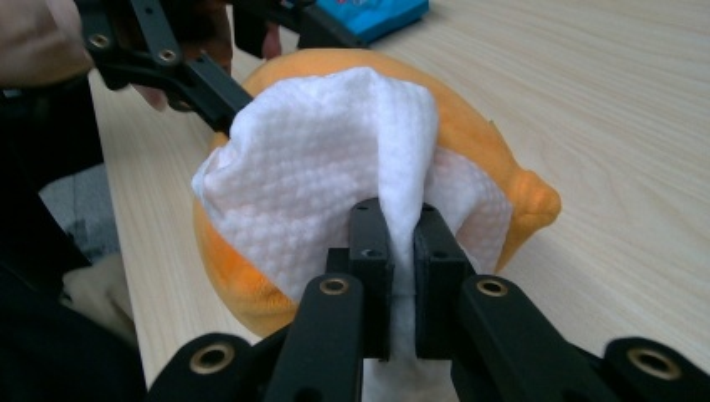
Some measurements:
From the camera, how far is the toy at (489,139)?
4.9 inches

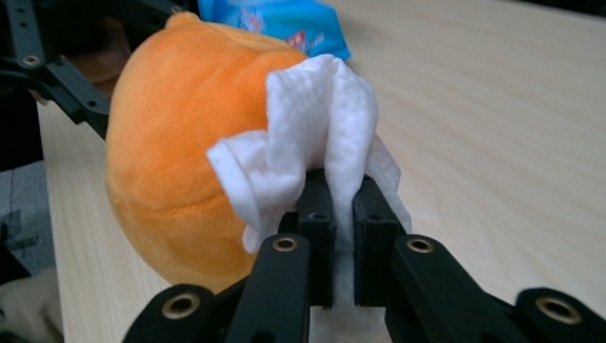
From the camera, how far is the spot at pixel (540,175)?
8.9 inches

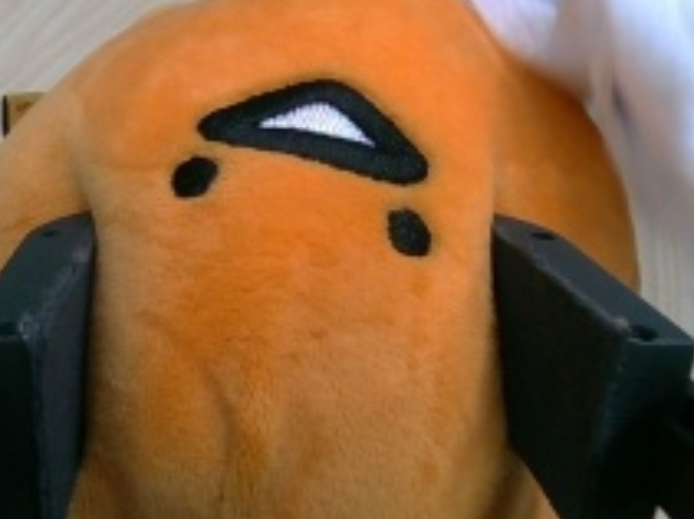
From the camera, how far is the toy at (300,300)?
3.2 inches

